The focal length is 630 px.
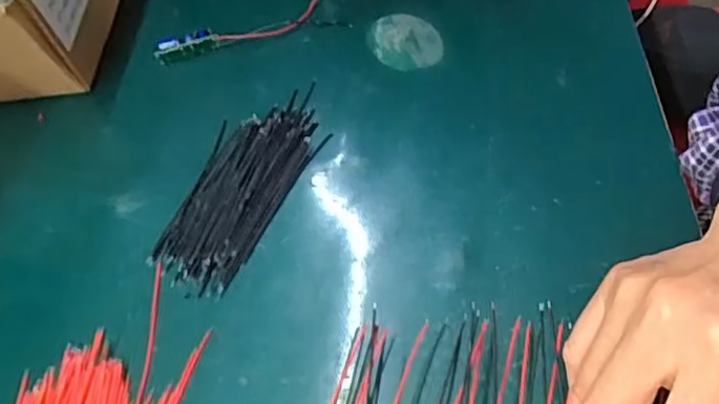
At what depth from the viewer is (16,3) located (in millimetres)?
403

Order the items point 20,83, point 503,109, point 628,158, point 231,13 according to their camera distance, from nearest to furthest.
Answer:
point 628,158
point 503,109
point 20,83
point 231,13

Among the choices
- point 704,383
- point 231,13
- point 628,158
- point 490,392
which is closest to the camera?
point 704,383

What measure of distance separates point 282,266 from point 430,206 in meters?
0.084

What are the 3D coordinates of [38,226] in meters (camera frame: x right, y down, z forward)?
(-0.176, 0.011, 0.415)

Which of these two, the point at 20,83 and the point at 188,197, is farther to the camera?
the point at 20,83

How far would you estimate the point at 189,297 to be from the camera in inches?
14.32

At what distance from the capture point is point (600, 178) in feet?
1.118

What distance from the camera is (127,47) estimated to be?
49.5cm

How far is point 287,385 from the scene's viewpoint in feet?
1.072

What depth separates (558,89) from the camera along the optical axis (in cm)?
38.5

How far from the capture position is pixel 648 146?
34.4cm

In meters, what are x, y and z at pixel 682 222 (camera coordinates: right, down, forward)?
(0.169, 0.012, 0.308)

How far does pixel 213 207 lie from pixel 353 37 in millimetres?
151

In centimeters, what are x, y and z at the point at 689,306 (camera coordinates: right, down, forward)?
(11.4, 3.7, 20.7)

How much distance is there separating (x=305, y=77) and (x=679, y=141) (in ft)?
1.197

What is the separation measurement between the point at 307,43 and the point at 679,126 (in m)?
0.366

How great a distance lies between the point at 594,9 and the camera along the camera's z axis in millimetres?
411

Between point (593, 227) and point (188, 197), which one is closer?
point (593, 227)

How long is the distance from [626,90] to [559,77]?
0.143 ft

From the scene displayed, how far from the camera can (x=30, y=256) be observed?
1.328ft

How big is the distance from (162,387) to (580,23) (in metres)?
0.326

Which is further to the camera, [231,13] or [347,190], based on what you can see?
[231,13]
